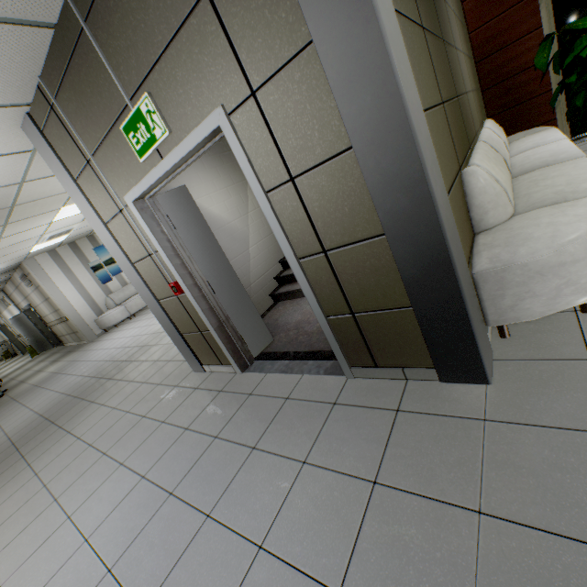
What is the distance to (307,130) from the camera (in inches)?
63.2

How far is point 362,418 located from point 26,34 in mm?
3579

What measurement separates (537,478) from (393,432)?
703mm

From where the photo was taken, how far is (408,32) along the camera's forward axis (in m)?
1.67

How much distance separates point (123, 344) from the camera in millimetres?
7656

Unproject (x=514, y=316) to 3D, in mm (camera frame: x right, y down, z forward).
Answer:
(1466, 155, 1950)

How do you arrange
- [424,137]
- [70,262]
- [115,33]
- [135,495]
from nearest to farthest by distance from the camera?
[424,137], [115,33], [135,495], [70,262]

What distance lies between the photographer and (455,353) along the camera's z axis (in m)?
1.83

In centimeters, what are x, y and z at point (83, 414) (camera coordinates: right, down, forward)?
(-323, 186, 453)

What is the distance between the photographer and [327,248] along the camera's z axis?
1935mm

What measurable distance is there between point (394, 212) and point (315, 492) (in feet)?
5.44

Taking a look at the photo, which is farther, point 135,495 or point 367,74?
point 135,495

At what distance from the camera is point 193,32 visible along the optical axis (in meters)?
1.64

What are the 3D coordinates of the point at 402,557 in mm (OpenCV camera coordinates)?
(474, 1149, 1279)

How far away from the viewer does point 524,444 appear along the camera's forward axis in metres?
1.45

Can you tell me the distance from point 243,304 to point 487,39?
652 centimetres

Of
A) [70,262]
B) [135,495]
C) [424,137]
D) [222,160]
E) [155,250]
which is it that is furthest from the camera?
[70,262]

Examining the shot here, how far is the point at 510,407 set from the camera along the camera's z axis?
5.38ft

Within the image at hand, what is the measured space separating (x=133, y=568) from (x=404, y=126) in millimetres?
2933

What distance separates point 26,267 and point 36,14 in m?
10.4

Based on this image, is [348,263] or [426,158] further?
[348,263]

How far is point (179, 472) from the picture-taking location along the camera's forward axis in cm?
239
